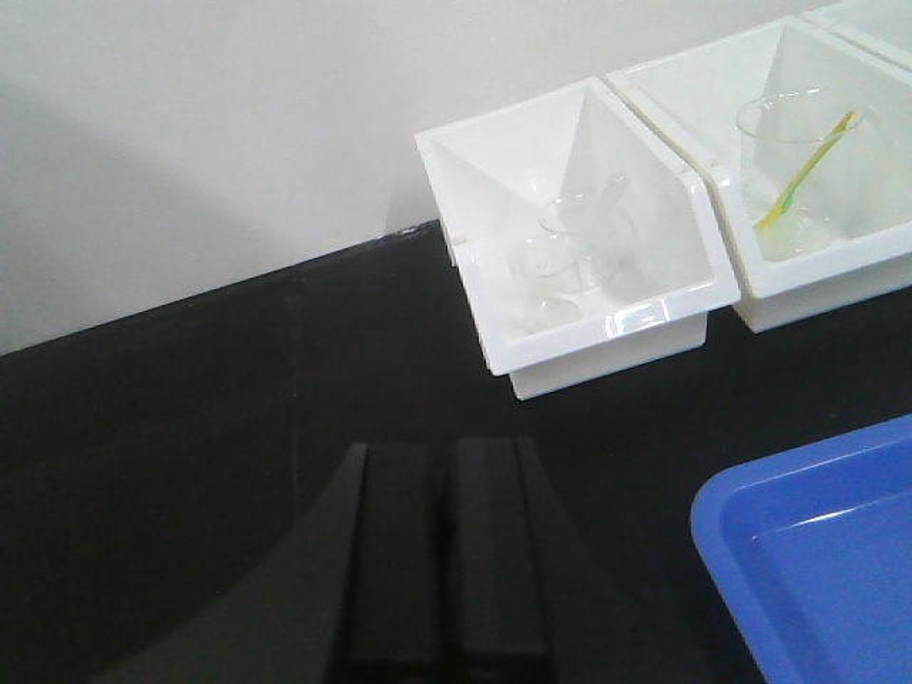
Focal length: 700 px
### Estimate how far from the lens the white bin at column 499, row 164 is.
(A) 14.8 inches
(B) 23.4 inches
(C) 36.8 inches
(B) 23.4 inches

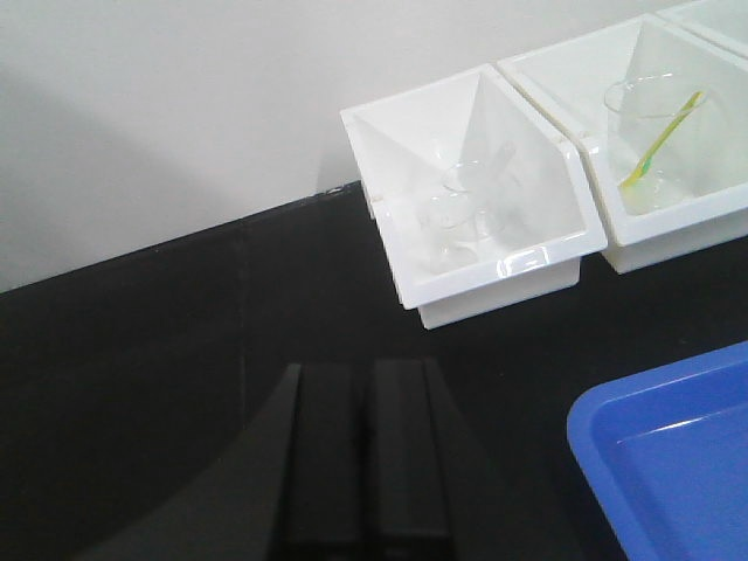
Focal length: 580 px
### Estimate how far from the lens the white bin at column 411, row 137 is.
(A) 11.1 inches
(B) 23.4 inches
(B) 23.4 inches

